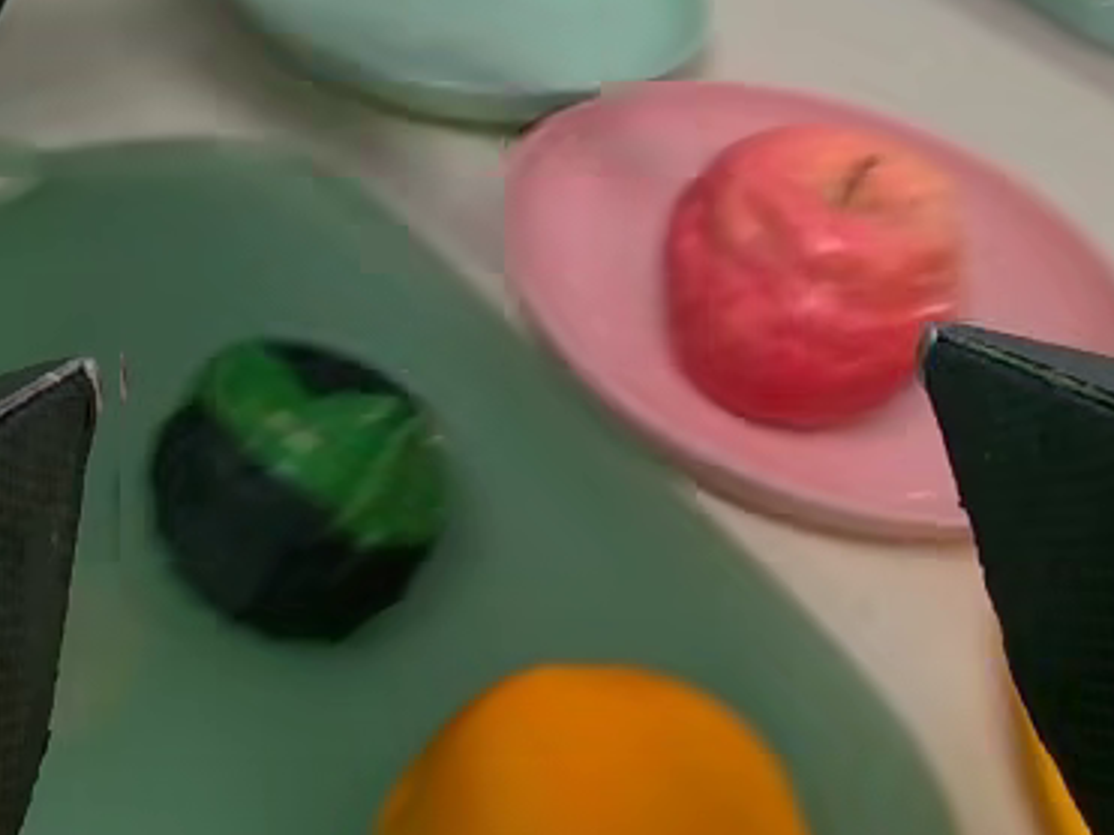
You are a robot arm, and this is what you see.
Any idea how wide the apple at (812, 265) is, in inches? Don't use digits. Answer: Three inches
